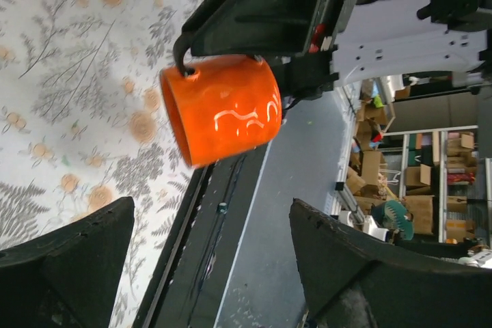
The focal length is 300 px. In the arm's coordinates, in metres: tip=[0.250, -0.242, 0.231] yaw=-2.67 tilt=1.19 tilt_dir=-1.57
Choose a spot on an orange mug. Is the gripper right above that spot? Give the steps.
Orange mug: at (221, 96)
Where the gripper would land: (49, 200)
Offset right in the image ≈ 0.048 m
Offset up in the image ≈ 0.077 m
Image right, in the arm's axes = (cos(yaw), sin(yaw)) = (cos(-2.67), sin(-2.67)) = (-0.891, -0.454)
Image up, in the arm's axes = (-sin(yaw), cos(yaw)) = (0.454, -0.891)
Move = offset right · image right + offset up · image up = 0.048 · (-0.891, -0.454) + 0.077 · (0.454, -0.891) = (-0.008, -0.090) m
New position = tip + move = (0.250, -0.242) + (-0.008, -0.090) = (0.242, -0.332) m
Distance to move = √((-0.008)² + (-0.090)²) = 0.090 m
Lined up (within 0.02 m)? 0.090 ≥ 0.02, so no
